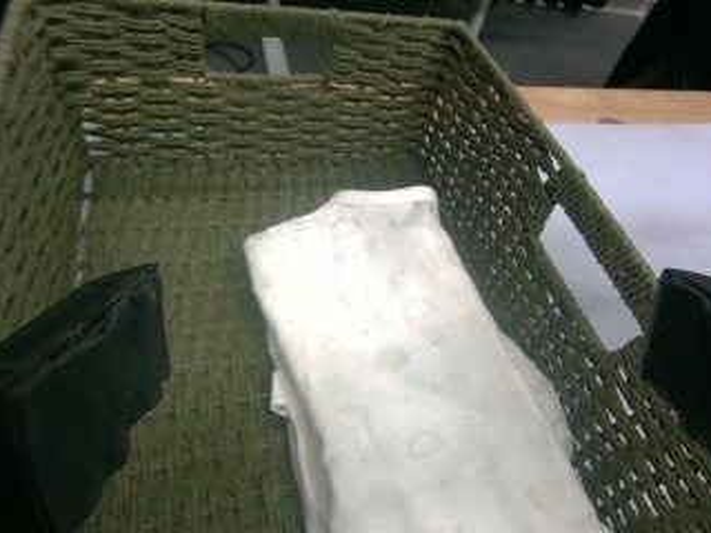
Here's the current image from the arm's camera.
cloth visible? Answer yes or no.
yes

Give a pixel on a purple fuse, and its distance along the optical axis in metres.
I don't see a purple fuse.

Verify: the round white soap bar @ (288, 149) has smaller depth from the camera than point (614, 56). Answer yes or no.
There isn't a round white soap bar in this view.

